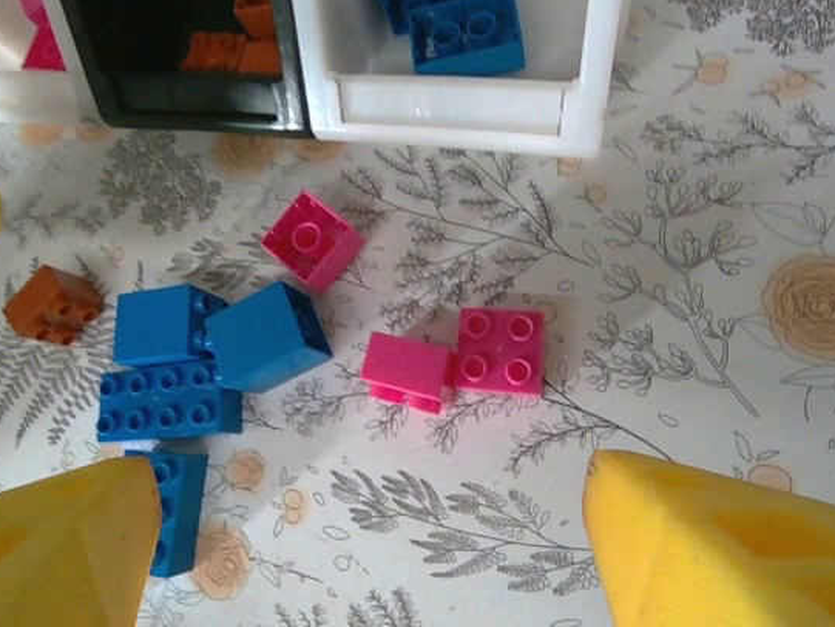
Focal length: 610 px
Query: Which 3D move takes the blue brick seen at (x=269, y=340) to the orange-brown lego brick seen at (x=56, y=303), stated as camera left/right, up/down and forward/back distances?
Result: left: 109 mm; up: 11 mm; forward: 43 mm
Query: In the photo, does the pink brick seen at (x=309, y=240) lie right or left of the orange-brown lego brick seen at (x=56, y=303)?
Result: right
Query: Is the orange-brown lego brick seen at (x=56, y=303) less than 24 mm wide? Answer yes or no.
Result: no
